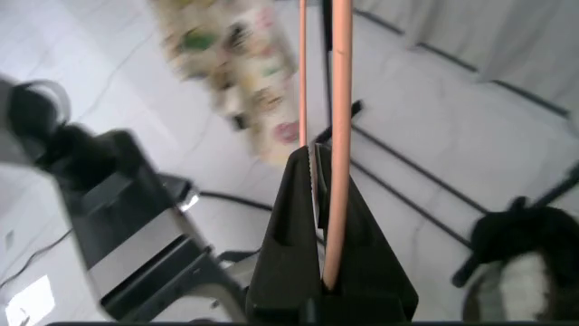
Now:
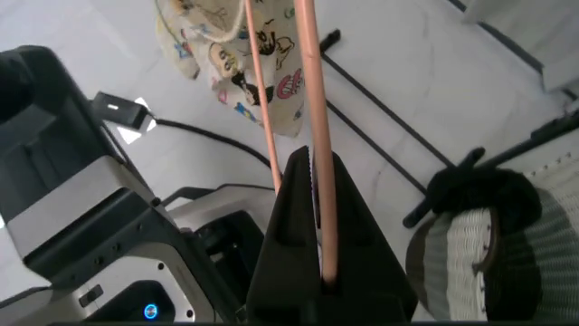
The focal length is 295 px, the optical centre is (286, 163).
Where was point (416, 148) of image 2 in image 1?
[452, 202]
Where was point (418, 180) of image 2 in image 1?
[460, 234]
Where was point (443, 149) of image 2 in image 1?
[479, 200]
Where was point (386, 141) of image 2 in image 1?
[420, 197]
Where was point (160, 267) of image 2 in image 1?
[214, 306]
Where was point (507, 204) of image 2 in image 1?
[554, 243]
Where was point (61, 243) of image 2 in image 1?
[130, 286]
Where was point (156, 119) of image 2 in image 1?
[199, 192]
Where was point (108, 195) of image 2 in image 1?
[170, 241]
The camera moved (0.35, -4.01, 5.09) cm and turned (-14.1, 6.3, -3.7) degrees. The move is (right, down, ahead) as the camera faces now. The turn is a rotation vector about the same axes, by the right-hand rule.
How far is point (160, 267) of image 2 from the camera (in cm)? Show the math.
Same point in image 1: (214, 306)
Lens distortion: small
Without the rotation = (214, 306) rotated by (14.1, -6.3, 3.7) degrees = (179, 222)
Shift in y = 222 - 267 = -45 px
Pixels from centre = 222 - 163 = 59 px
Depth = (focal length × move down - pixels from centre × move ahead) / shift = (295 × (-4.01) - 59 × 5.09) / (-45) = (-1182.95 - 300.31) / (-45) = -1483.26 / (-45) = 33.0 cm
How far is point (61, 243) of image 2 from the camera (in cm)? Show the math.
Same point in image 1: (130, 286)
Lens distortion: small
Without the rotation = (130, 286) rotated by (14.1, -6.3, 3.7) degrees = (92, 201)
Shift in y = 201 - 243 = -42 px
Pixels from centre = 201 - 163 = 38 px
Depth = (focal length × move down - pixels from centre × move ahead) / shift = (295 × (-4.01) - 38 × 5.09) / (-42) = (-1182.95 - 193.42) / (-42) = -1376.37 / (-42) = 32.8 cm
